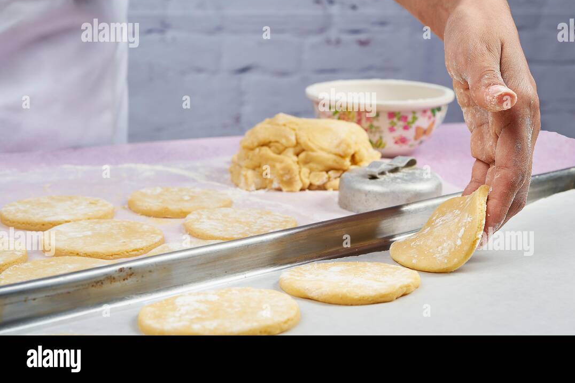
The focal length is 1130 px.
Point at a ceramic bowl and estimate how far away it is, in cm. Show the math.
Position in the image: (385, 110)
Endpoints: (307, 96), (443, 118)
Span in the image = sqrt((443 - 307)**2 + (118 - 96)**2) = 138 px
Actual span ~ 12.0 cm
Distance from the camera = focal length * actual span / span in the image = 1130 * 12.0 / 138 = 98.3 cm
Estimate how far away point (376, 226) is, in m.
0.750
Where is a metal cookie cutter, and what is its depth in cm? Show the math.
Position in the image: (386, 185)
Endpoints: (337, 193), (439, 178)
Span in the image = sqrt((439 - 337)**2 + (193 - 178)**2) = 103 px
Actual span ~ 7.7 cm
Distance from the camera = focal length * actual span / span in the image = 1130 * 7.7 / 103 = 84.5 cm
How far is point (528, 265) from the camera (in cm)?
71.5
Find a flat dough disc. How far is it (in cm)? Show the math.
Position in the image: (221, 313)
Endpoints: (138, 318), (298, 309)
Span in the image = sqrt((298 - 138)**2 + (318 - 309)**2) = 160 px
Actual span ~ 9.0 cm
Distance from the camera = focal length * actual span / span in the image = 1130 * 9.0 / 160 = 63.6 cm
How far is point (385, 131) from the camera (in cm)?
97.7
